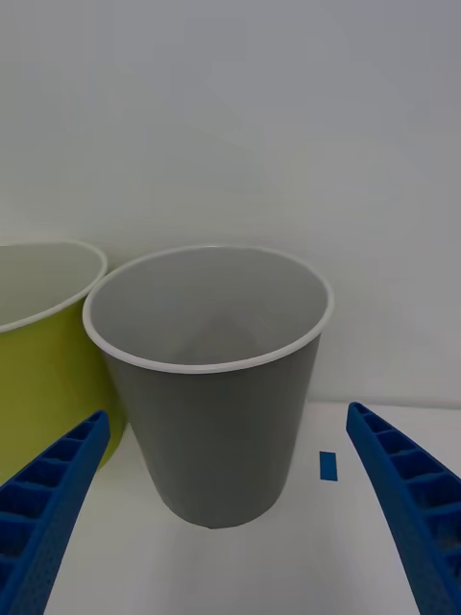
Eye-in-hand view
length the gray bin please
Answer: 26.2 cm.
